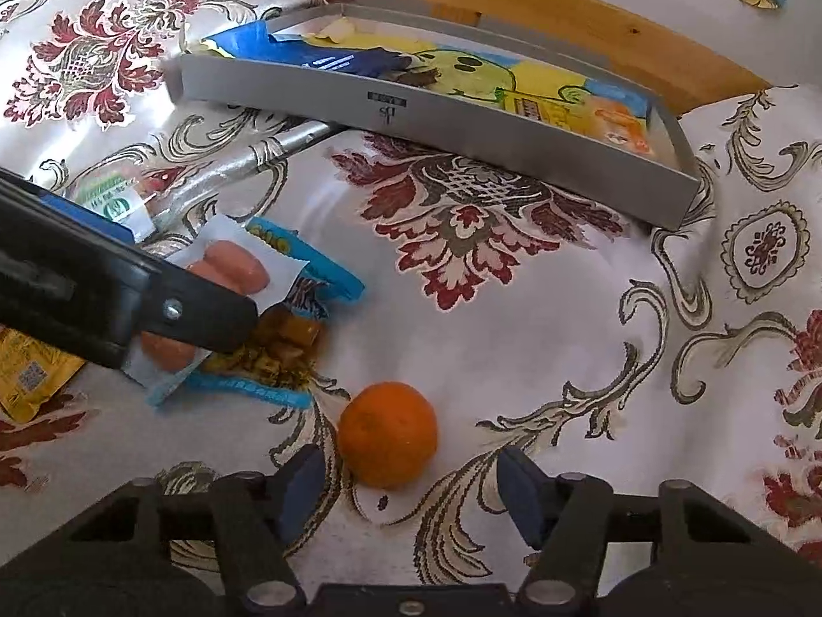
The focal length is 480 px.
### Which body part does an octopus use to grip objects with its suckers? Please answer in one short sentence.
An octopus grips objects with its arms.

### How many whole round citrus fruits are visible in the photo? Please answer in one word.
One

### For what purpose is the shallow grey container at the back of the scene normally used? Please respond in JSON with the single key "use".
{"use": "holding or storing items"}

### If you measured straight from the blue snack bag at (280, 348) to the tabletop at (534, 317) with a ruler, what would you get (meters)? No need to be exact. Format: JSON
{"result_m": 0.11}

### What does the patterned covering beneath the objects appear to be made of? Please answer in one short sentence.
The covering appears to be made of woven fabric.

### How far should the jaws open to grab the orange at (388, 435) (meters)? No need to be exact. Format: JSON
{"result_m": 0.04}

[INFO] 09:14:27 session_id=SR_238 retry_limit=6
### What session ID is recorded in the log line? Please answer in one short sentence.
The recorded session ID is SR_238.

